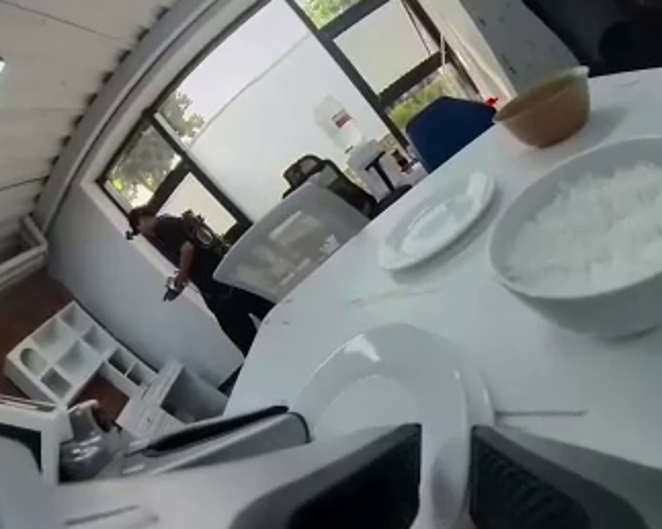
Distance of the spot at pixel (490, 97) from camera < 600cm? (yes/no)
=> Yes
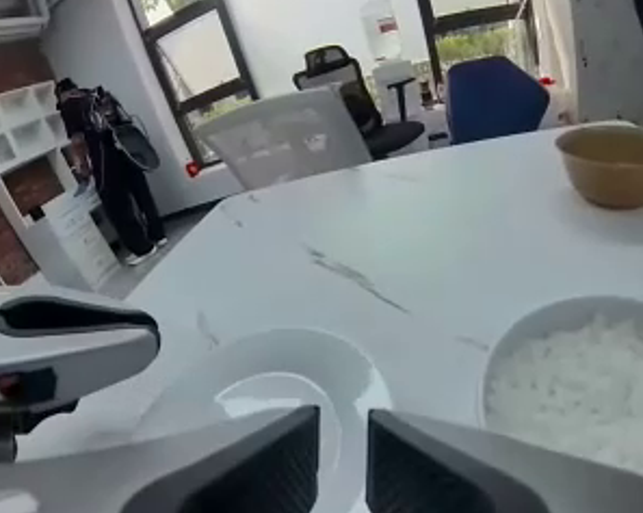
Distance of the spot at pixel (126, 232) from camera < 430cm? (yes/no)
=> Yes
